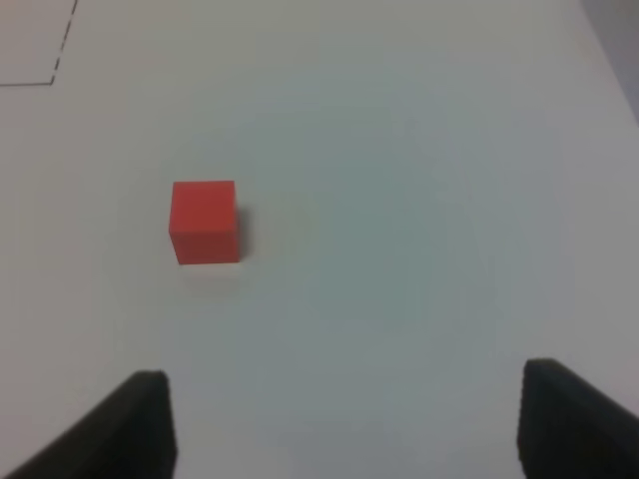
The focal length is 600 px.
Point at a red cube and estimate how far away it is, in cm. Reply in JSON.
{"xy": [206, 222], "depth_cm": 38.1}
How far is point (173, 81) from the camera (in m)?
0.518
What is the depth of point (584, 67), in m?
0.528
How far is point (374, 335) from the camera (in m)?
0.375
